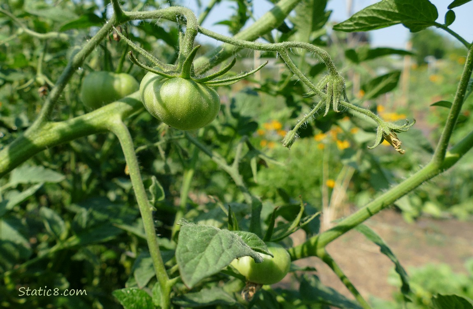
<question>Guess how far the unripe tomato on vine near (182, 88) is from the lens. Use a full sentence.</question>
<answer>Measured from the camera, the unripe tomato on vine near (182, 88) is 0.222 metres away.</answer>
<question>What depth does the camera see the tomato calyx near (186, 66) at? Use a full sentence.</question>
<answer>The estimated depth of the tomato calyx near (186, 66) from the camera is 0.221 metres.</answer>
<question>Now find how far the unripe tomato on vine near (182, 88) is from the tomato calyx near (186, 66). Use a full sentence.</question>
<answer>The unripe tomato on vine near (182, 88) lies at a distance from the tomato calyx near (186, 66) of about 0.009 metres.</answer>
